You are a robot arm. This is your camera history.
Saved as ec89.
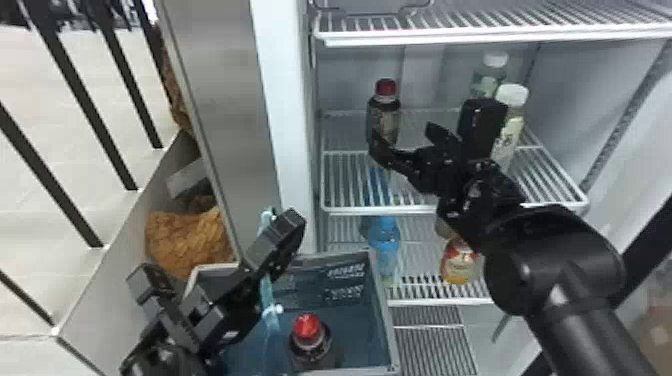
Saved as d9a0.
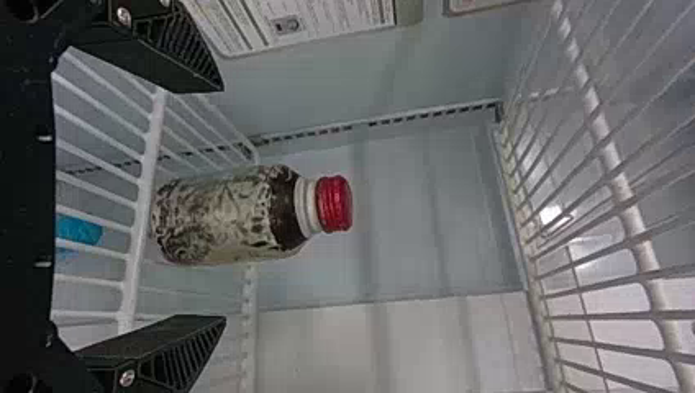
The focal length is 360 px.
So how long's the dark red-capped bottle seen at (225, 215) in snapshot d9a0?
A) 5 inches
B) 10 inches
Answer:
A
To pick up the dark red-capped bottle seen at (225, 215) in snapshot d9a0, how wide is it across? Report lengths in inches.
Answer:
2 inches
